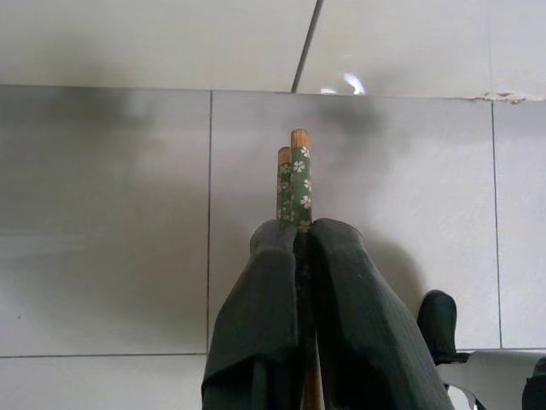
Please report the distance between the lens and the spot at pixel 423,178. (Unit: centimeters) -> It's about 70.7 cm away.
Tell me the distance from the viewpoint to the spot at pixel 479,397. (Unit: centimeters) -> Looks like 48.1 cm.
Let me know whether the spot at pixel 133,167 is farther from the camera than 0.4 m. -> yes
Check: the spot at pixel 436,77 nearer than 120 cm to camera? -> yes
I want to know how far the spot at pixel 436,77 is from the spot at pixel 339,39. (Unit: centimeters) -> It's about 21.7 cm.
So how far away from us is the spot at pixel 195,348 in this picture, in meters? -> 0.659 m.
